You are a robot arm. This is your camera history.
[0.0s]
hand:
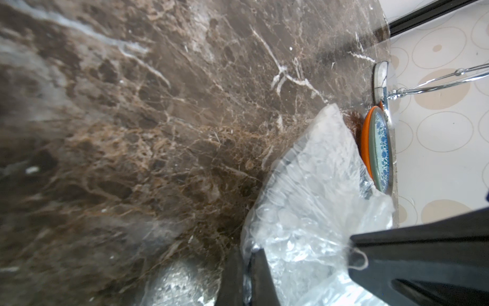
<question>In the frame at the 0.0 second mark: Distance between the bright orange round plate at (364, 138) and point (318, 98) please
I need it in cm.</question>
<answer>12.7</answer>
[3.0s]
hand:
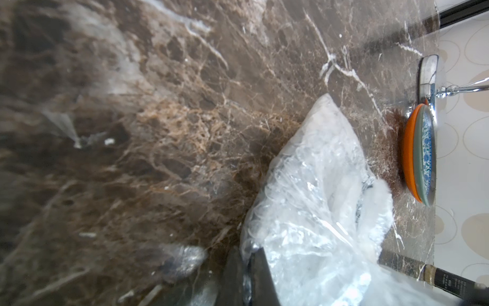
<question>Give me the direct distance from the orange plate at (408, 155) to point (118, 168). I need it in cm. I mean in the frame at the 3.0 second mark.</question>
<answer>34.2</answer>
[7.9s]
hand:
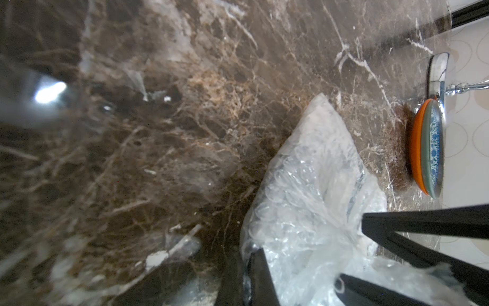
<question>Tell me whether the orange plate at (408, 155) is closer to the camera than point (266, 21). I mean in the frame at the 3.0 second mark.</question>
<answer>No</answer>
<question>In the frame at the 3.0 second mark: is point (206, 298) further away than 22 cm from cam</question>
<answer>No</answer>
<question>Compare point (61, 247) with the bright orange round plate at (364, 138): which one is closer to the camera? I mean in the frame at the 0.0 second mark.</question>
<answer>point (61, 247)</answer>
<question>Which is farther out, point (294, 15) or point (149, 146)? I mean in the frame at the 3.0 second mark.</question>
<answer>point (294, 15)</answer>
